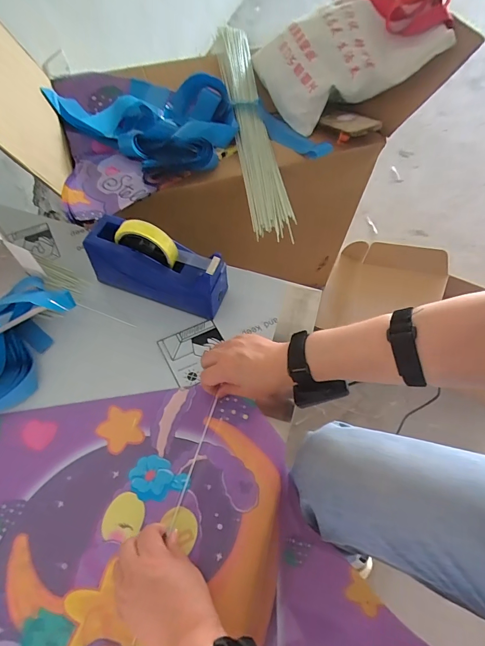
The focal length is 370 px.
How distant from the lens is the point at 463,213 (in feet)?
4.302

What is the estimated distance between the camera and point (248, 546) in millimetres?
431

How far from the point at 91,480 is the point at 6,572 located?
12.0 centimetres

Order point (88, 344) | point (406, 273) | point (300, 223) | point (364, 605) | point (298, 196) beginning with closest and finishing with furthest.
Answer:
point (364, 605) < point (88, 344) < point (298, 196) < point (300, 223) < point (406, 273)

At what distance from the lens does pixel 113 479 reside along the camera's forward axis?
1.499 feet

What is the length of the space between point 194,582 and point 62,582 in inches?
6.44

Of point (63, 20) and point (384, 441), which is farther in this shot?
point (63, 20)

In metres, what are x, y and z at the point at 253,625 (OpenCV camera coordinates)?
(0.012, 0.329, 0.396)

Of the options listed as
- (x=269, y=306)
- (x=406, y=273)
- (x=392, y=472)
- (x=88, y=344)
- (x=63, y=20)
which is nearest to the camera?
(x=392, y=472)

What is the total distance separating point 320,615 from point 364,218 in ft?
3.853

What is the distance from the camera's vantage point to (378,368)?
38.5 centimetres

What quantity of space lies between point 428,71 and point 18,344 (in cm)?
82.4

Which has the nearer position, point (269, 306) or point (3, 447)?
point (3, 447)

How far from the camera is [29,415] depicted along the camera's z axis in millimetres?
491

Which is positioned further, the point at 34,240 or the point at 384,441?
the point at 34,240

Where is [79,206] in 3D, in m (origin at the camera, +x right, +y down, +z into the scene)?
(-0.260, -0.186, 0.585)

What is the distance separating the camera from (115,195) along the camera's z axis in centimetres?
62.3

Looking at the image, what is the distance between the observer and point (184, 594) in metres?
0.338

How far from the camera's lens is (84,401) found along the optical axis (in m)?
0.505

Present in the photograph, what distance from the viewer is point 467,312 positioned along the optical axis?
32.8cm

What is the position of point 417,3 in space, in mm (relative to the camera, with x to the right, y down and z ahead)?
(305, -558, 643)

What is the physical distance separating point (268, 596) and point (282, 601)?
3.1 centimetres

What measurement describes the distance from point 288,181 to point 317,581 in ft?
2.290
